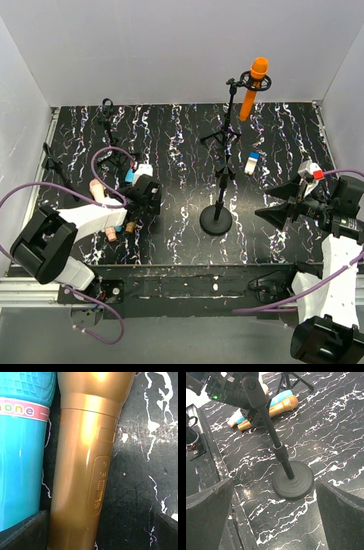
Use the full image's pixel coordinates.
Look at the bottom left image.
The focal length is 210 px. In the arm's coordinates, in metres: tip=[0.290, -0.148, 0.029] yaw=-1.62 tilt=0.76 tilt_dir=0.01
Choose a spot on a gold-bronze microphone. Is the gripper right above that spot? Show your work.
Gold-bronze microphone: at (83, 468)
Going straight down, the gripper lands at: (101, 517)
Error right in the image ≈ -0.009 m
Error up in the image ≈ 0.034 m
Image right, in the arm's axes = (cos(yaw), sin(yaw)) = (cos(-1.62), sin(-1.62)) = (-0.049, -0.999)
Image up, in the arm's axes = (-sin(yaw), cos(yaw)) = (0.999, -0.049)
Move = error right × image right + error up × image up = -0.009 × (-0.049, -0.999) + 0.034 × (0.999, -0.049) = (0.034, 0.007) m
Target = tip + move = (0.290, -0.148) + (0.034, 0.007) = (0.324, -0.141) m
Distance to move = √(0.034² + 0.007²) = 0.035 m
Lined up (within 0.02 m)? 0.035 ≥ 0.02, so no
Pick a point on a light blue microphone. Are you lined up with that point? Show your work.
Light blue microphone: at (15, 456)
Going straight down, the gripper lands at: (101, 517)
Error right in the image ≈ -0.050 m
Error up in the image ≈ 0.041 m
Image right, in the arm's axes = (cos(yaw), sin(yaw)) = (cos(-1.62), sin(-1.62)) = (-0.049, -0.999)
Image up, in the arm's axes = (-sin(yaw), cos(yaw)) = (0.999, -0.049)
Move = error right × image right + error up × image up = -0.050 × (-0.049, -0.999) + 0.041 × (0.999, -0.049) = (0.043, 0.048) m
Target = tip + move = (0.290, -0.148) + (0.043, 0.048) = (0.333, -0.100) m
Distance to move = √(0.043² + 0.048²) = 0.064 m
Lined up (within 0.02 m)? 0.064 ≥ 0.02, so no
